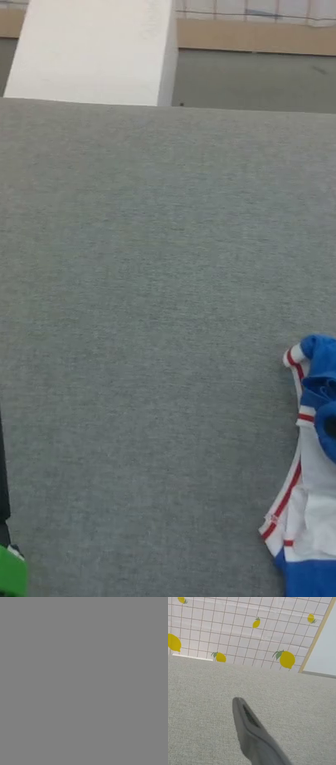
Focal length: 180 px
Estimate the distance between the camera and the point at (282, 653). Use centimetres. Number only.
97.2
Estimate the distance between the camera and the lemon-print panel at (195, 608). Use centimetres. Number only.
79.1
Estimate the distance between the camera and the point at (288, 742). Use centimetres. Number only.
26.3
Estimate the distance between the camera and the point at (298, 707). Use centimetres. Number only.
34.3
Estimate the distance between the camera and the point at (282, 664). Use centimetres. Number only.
100.1
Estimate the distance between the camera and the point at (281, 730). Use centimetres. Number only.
28.0
